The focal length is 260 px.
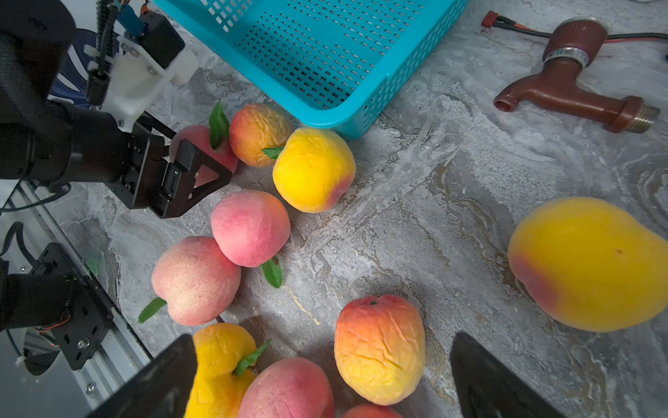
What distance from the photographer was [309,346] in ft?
0.859

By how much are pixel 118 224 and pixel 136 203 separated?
22.2 cm

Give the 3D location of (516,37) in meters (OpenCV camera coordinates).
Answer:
(0.192, -0.168, 0.274)

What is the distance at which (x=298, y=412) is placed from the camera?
0.187 m

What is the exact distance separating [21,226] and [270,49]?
45.0cm

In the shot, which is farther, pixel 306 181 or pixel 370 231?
pixel 370 231

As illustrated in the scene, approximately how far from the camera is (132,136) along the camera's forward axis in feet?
0.735

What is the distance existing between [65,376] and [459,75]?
602 mm

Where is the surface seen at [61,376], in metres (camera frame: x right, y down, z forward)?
(-0.365, 0.209, 0.340)

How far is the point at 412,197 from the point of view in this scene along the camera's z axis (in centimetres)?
26.7

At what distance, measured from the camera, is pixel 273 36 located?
14.89 inches

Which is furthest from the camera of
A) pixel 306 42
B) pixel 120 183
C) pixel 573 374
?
pixel 306 42

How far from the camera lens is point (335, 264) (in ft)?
0.897

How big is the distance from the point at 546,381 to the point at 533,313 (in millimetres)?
45

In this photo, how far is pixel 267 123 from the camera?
10.82 inches

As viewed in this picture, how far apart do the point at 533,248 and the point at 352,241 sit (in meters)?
0.149

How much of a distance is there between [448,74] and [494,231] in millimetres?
165

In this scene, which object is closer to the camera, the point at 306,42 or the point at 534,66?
the point at 534,66

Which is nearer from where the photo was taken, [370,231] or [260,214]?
[260,214]

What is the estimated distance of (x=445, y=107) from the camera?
0.915 ft

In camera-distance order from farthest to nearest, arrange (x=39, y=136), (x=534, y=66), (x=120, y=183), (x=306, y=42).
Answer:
(x=306, y=42) → (x=534, y=66) → (x=120, y=183) → (x=39, y=136)

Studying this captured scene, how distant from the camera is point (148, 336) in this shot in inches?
12.65

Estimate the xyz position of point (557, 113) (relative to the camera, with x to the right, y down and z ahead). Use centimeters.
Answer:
(20.9, -8.4, 24.7)
